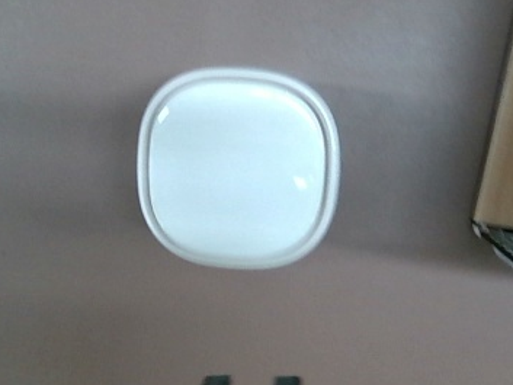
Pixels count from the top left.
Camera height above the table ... 491 millimeters
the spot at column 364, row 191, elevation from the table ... 0 millimeters
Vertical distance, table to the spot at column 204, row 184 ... 132 millimeters
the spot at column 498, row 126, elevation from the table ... 18 millimeters
